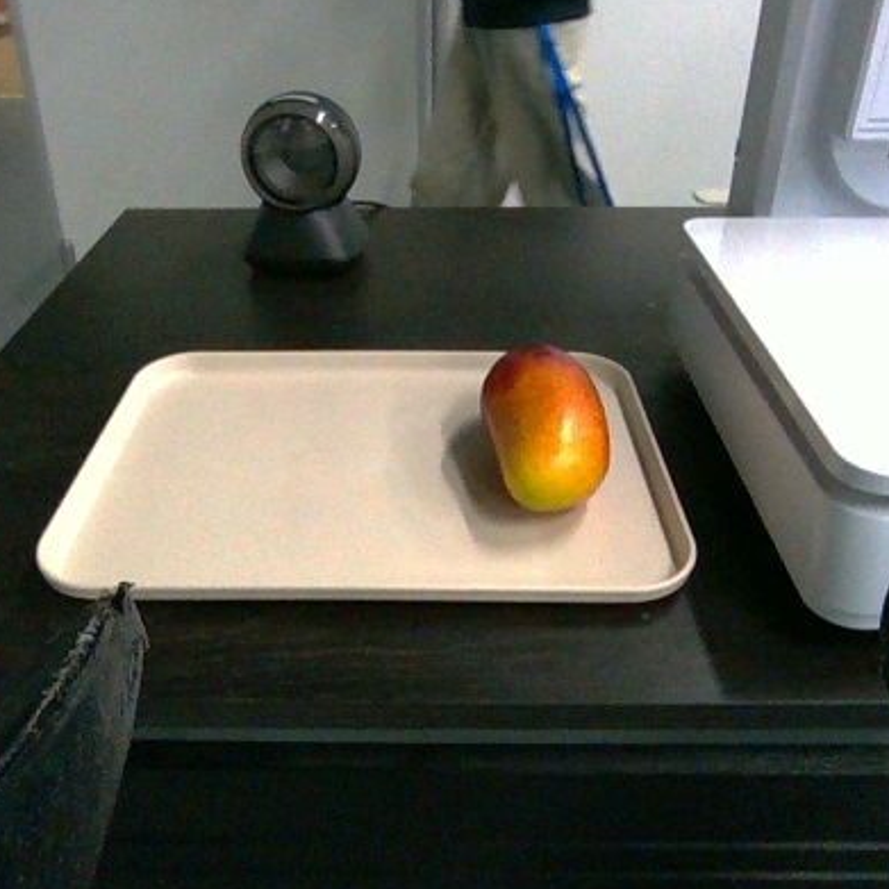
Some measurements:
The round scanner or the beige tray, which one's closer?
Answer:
beige tray
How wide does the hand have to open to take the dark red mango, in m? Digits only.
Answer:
0.058
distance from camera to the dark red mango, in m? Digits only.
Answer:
0.440
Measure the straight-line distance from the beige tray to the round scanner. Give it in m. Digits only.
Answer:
0.312
